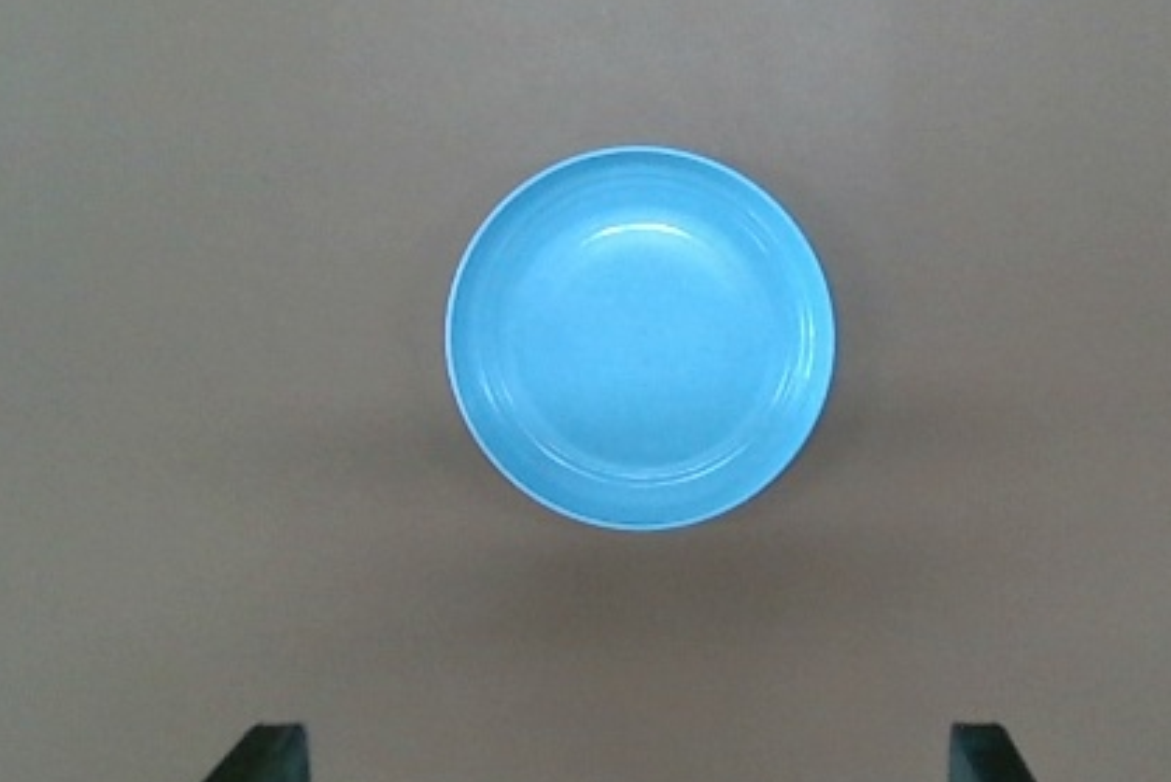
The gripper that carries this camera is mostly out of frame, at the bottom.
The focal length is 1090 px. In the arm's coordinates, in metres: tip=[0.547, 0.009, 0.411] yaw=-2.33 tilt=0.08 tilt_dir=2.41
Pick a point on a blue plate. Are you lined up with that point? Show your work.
Blue plate: pixel (640, 340)
Going straight down, the gripper lands at: (679, 324)
Offset right in the image ≈ -0.021 m
Offset up in the image ≈ -0.008 m
Image right, in the arm's axes = (cos(yaw), sin(yaw)) = (cos(-2.33), sin(-2.33)) = (-0.688, -0.725)
Image up, in the arm's axes = (-sin(yaw), cos(yaw)) = (0.725, -0.688)
Move = offset right * image right + offset up * image up = -0.021 * (-0.688, -0.725) + (-0.008) * (0.725, -0.688) = (0.009, 0.021) m
Goal = tip + move = (0.547, 0.009) + (0.009, 0.021) = (0.556, 0.030) m
Length of the move = sqrt(0.009^2 + 0.021^2) = 0.023 m
Lined up (within 0.02 m)? 0.023 >= 0.02, so no
